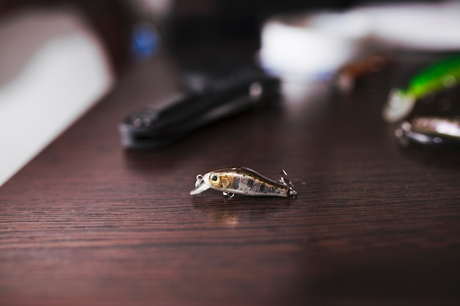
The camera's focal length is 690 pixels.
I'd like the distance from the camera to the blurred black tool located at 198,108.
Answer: Around 37.5cm.
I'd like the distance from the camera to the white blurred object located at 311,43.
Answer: Around 47.2cm.
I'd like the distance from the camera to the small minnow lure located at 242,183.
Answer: Around 30.7cm.
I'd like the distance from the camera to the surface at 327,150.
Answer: Around 35.6cm.
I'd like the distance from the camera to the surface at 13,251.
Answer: Around 28.4cm.
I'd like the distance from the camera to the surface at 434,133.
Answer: Around 34.4cm.
